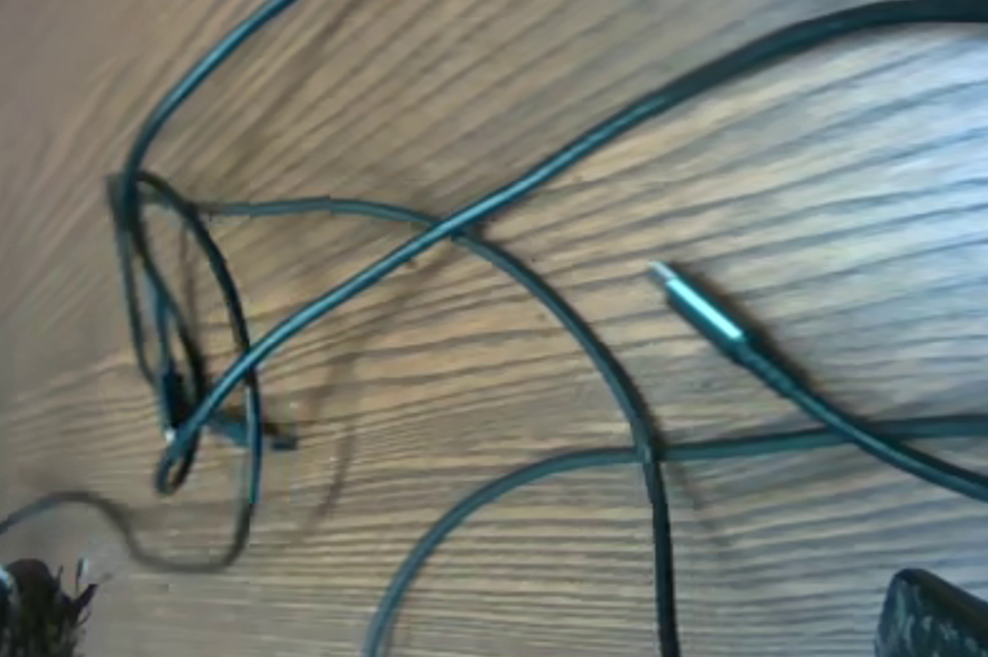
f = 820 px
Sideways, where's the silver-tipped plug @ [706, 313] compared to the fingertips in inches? 2 inches right
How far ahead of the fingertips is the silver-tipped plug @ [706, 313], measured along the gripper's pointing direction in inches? approx. 4 inches
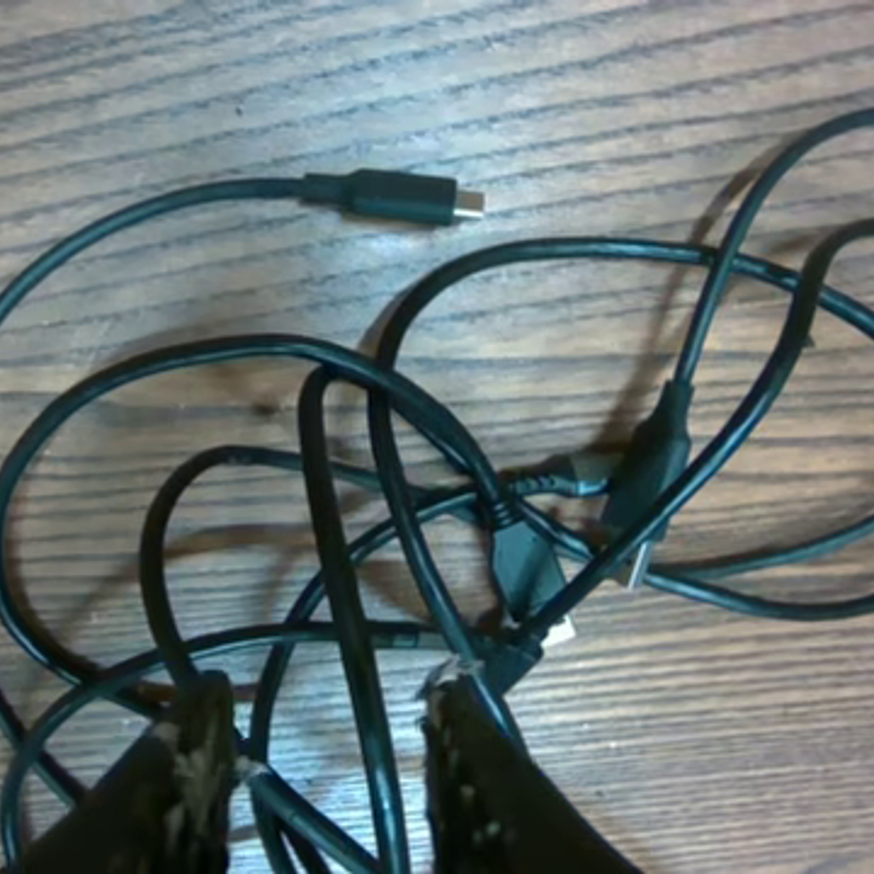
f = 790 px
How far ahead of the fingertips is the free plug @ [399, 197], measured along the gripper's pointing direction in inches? approx. 5 inches
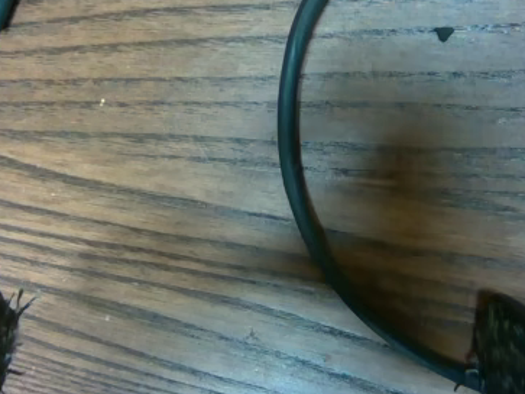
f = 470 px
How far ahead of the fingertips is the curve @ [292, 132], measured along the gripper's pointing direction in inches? approx. 1 inch
